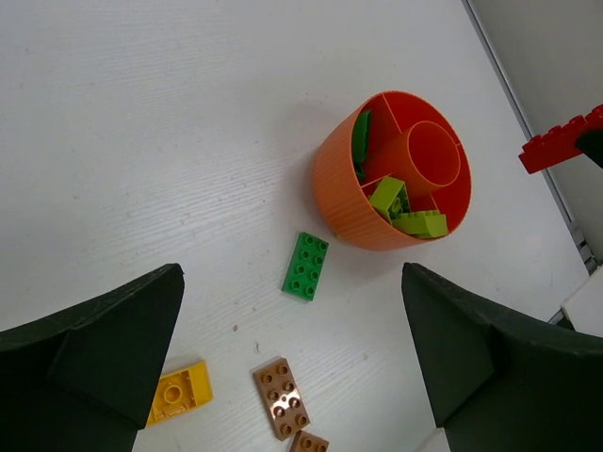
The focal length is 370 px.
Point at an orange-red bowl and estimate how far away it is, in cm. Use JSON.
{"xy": [345, 194], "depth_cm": 32.9}
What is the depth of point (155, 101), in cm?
34.6
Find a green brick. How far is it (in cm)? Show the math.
Location: (305, 266)
Opposite edges: (296, 297), (315, 236)
Size in pixels = sqrt((315 - 296)^2 + (297 - 236)^2) = 64 px
True size ≈ 6.4 cm
Distance from the camera = focal length * true size / size in pixels = 370 * 6.4 / 64 = 37.0 cm
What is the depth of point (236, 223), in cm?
35.5
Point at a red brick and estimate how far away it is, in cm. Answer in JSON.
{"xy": [561, 141], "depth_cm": 27.7}
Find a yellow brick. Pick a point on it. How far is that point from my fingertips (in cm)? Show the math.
Where the fingertips would meet: at (289, 271), depth ≈ 14.9 cm
Yellow brick: at (180, 394), depth ≈ 28.4 cm
Forward = object depth - fingertip depth = 28.4 - 14.9 = 13.5 cm
Right of the fingertips ≈ -9.0 cm
Down from the fingertips ≈ 11.0 cm
Distance = sqrt(forward^2 + right^2 + down^2) = sqrt(13.5^2 + (-9.0)^2 + 11.0^2) = 19.6 cm
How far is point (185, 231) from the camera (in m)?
0.33
